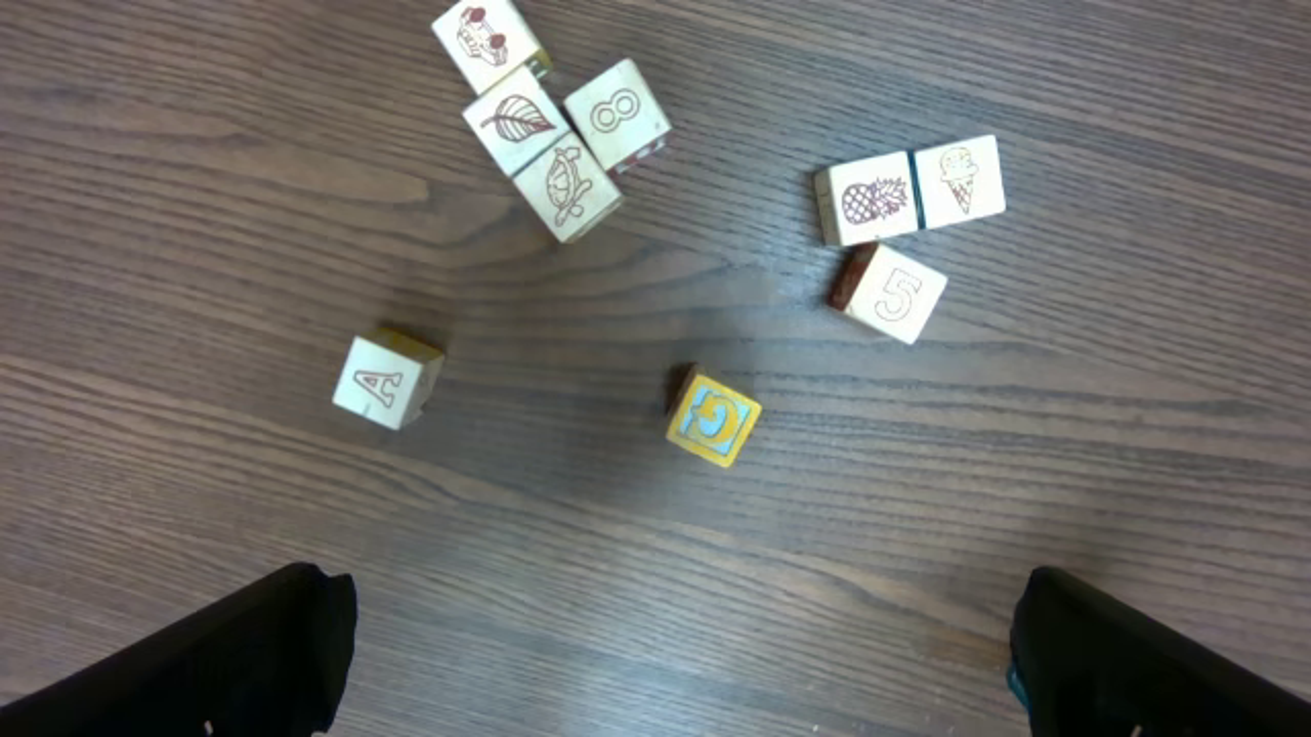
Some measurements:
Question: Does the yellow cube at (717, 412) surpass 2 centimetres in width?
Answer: yes

